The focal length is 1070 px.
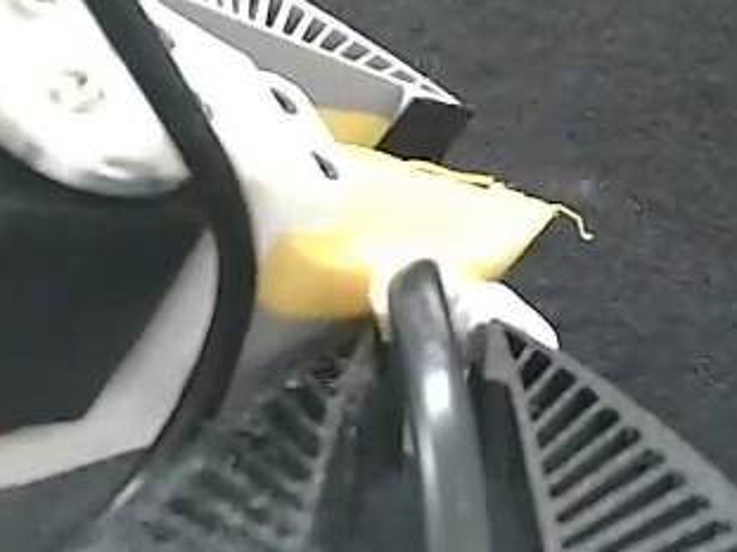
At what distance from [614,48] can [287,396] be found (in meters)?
0.201

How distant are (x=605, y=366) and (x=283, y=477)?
5.65 inches

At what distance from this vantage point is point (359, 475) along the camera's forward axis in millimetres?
114

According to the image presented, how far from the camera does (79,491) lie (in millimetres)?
222

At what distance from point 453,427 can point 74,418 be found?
3.8 centimetres

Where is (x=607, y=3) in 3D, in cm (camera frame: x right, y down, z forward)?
(6.7, -7.7, 29.5)

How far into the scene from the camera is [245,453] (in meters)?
0.107

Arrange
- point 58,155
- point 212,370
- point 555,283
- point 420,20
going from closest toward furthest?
point 58,155
point 212,370
point 555,283
point 420,20

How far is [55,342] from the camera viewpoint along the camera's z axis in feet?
0.347

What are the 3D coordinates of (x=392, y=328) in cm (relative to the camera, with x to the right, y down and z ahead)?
(0.3, 0.6, 12.1)

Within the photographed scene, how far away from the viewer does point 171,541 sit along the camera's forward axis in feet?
0.315

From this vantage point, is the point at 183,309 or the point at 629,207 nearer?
the point at 183,309

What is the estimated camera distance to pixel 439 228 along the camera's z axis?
14.2 centimetres

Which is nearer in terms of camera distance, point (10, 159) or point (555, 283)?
point (10, 159)

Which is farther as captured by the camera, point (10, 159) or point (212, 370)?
point (212, 370)

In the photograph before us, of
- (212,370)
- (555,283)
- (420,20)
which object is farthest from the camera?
(420,20)

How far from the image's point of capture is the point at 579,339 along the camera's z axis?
0.239m

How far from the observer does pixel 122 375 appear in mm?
114

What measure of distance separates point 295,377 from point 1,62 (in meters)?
0.044

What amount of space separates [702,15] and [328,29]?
0.548 ft

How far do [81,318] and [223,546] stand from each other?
0.026 meters

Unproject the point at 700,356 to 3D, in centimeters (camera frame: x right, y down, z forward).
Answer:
(7.4, 1.8, 23.6)

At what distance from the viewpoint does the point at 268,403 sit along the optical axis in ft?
0.377
